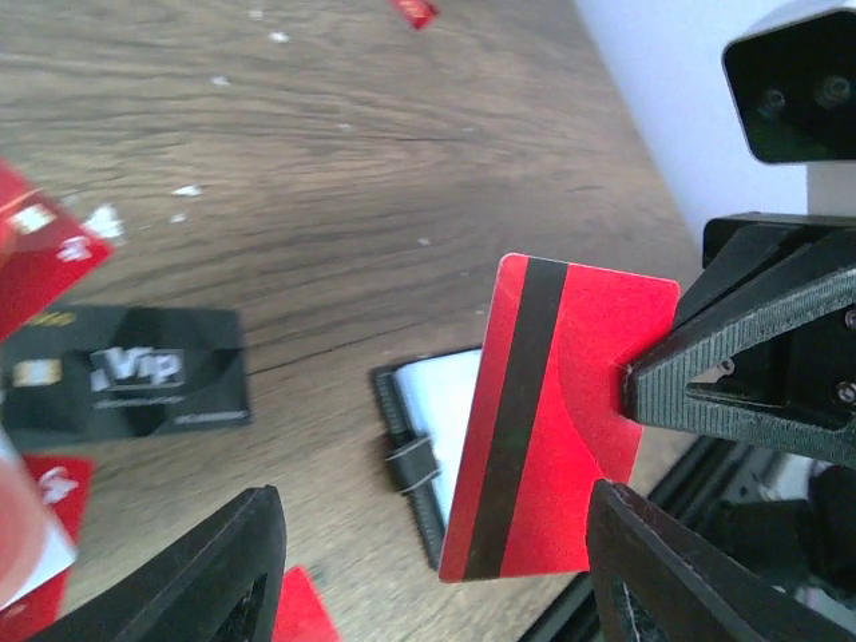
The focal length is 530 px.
Does a tool sliding straight from the red card seen at x=549, y=431 to the black VIP card seen at x=94, y=373 move toward the image's right edge?
Answer: No
In image pixels, stepping by dx = x of the black VIP card seen at x=94, y=373 minus x of the red card seen at x=549, y=431 moves you which way, right or left?
Answer: Left
Using a camera frame where z increases straight out from the lens, is the z value of the red card seen at x=549, y=431 smaller than that of the black VIP card seen at x=94, y=373?
Answer: Yes
Stretching a string straight from the camera to each, which of the black VIP card seen at x=94, y=373 or the red card seen at x=549, y=431 needs less string?
Answer: The red card
